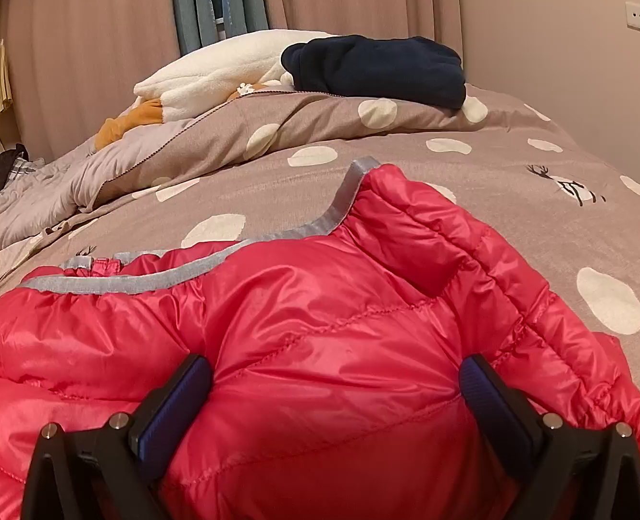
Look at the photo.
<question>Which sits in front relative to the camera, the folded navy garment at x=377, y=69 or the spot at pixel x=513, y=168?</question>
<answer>the spot at pixel x=513, y=168</answer>
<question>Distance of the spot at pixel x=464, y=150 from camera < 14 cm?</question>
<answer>no</answer>
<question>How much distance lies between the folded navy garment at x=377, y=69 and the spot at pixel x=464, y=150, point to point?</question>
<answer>19.5 cm</answer>
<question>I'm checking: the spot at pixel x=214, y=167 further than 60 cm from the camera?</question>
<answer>no</answer>
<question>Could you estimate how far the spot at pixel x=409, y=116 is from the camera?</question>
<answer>39.6 cm</answer>
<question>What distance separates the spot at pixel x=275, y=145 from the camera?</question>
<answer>38.5 cm</answer>
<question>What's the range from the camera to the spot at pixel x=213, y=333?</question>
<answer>12.0 cm</answer>
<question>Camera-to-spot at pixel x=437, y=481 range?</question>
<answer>7.5 cm</answer>
